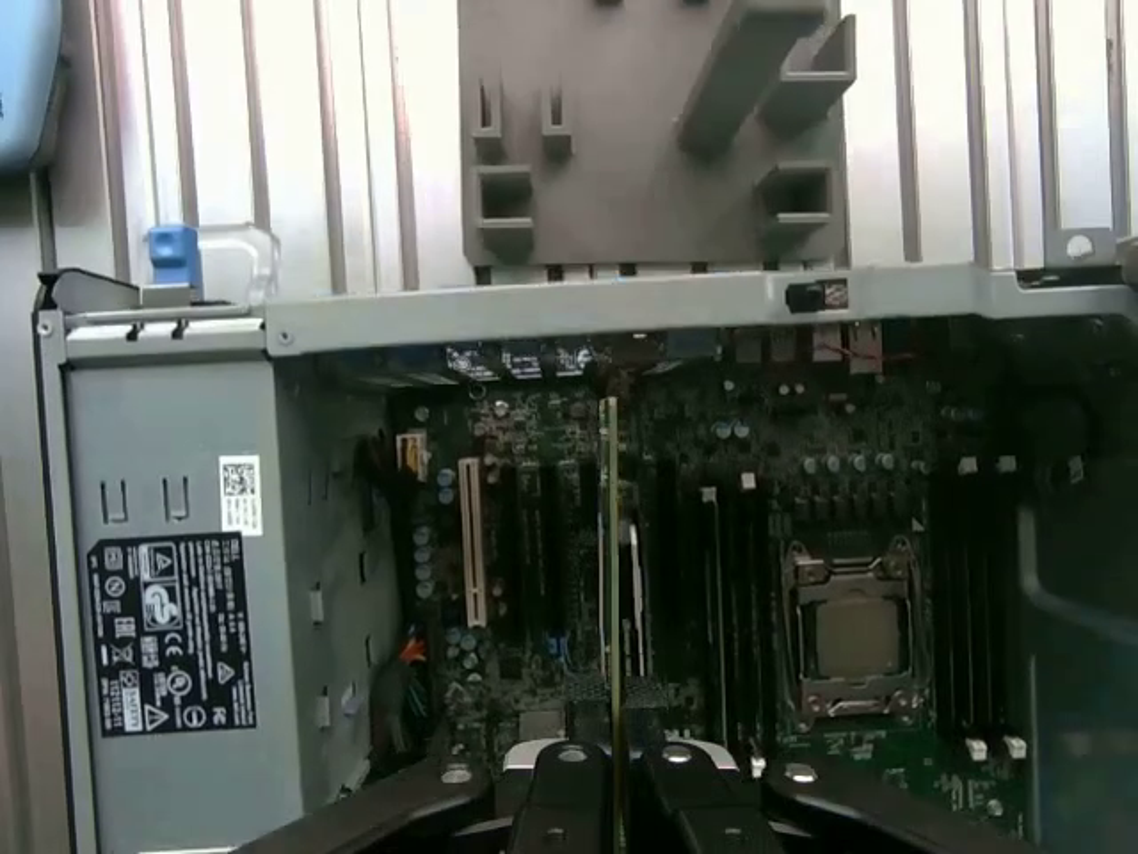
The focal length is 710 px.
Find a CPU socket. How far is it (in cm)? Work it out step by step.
Pixel: (850, 609)
Edge pixels: (849, 556), (857, 714)
Size in pixels = sqrt((857 - 849)**2 + (714 - 556)**2) = 158 px
Actual size ~ 8.4 cm
Depth = focal length * actual size / size in pixels = 710 * 8.4 / 158 = 37.7 cm
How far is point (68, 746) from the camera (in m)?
0.222
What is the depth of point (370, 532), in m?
0.327
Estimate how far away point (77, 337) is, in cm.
21.9
